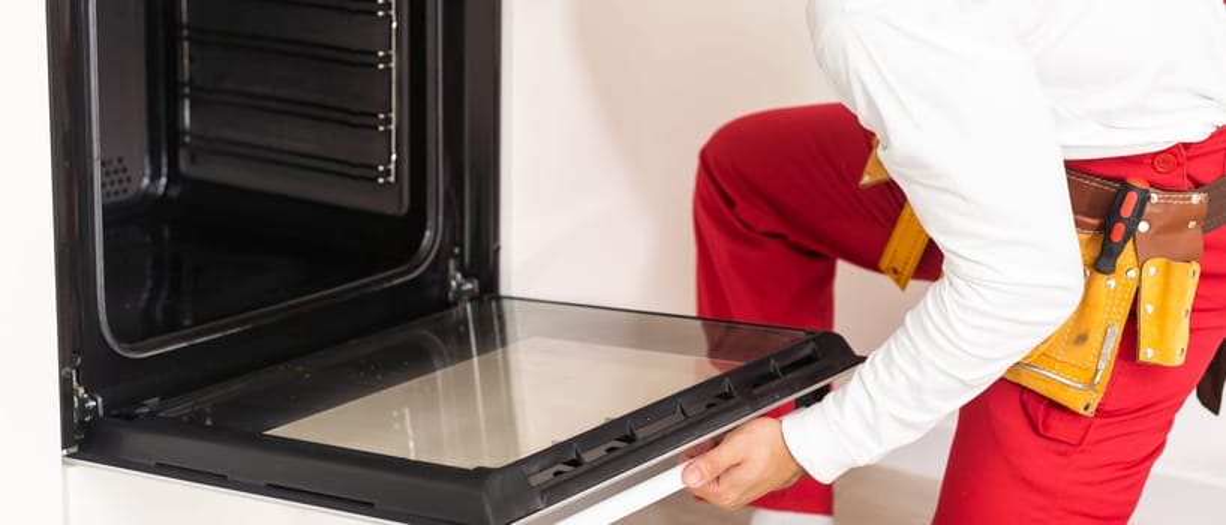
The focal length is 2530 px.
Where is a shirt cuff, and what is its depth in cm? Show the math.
Position in the image: (817, 443)
Edges: (795, 411), (840, 474)
Size in the image = √((840 - 795)² + (474 - 411)²) = 77 px
True size ≈ 7.6 cm
Distance = focal length × true size / size in the image = 2530 × 7.6 / 77 = 249.7 cm
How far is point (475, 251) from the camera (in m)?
3.007
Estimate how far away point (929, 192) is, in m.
2.317
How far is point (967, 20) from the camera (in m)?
2.263
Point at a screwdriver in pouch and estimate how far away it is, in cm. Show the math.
Position in the image: (1121, 222)
Edges: (1102, 272), (1139, 179)
Size in the image = √((1139 - 1102)² + (272 - 179)²) = 100 px
True size ≈ 10.0 cm
Distance = focal length × true size / size in the image = 2530 × 10.0 / 100 = 253.0 cm
